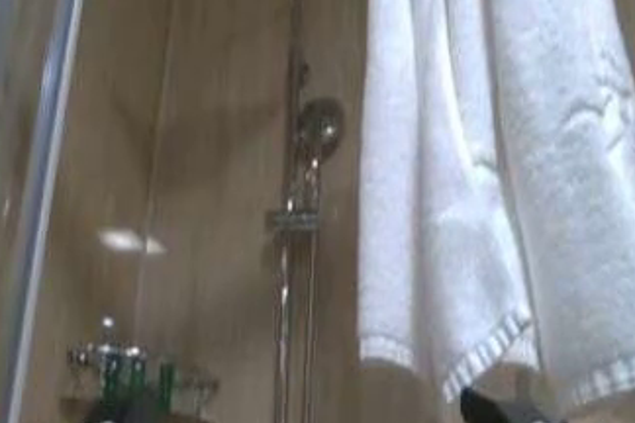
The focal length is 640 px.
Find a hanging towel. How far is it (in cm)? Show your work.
Location: (506, 89)
Endpoints: (364, 98), (624, 48)
Apparent size = sqrt((624 - 364)**2 + (98 - 48)**2) = 265 px
Actual size ~ 22.2 cm
Depth = focal length * actual size / apparent size = 640 * 22.2 / 265 = 53.6 cm
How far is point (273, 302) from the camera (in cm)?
123.5
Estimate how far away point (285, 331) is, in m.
1.200
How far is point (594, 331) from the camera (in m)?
0.434
